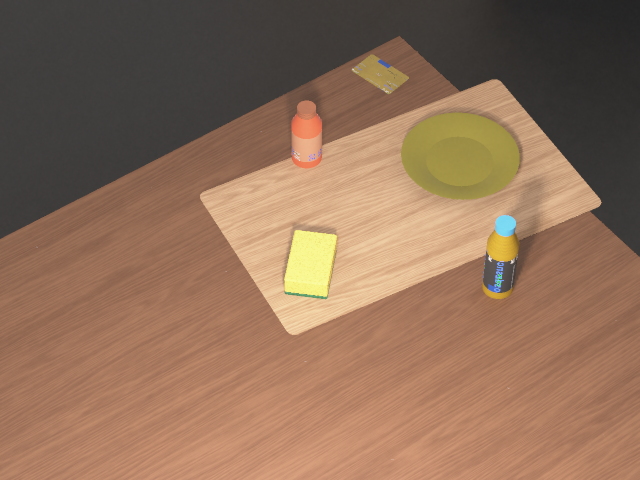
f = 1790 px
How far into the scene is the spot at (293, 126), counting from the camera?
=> 285 centimetres
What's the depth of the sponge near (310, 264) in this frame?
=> 272 centimetres
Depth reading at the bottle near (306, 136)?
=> 284 centimetres
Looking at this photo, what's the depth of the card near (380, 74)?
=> 304 centimetres
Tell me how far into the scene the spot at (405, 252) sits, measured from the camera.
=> 279 centimetres
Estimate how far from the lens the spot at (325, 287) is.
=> 270 centimetres
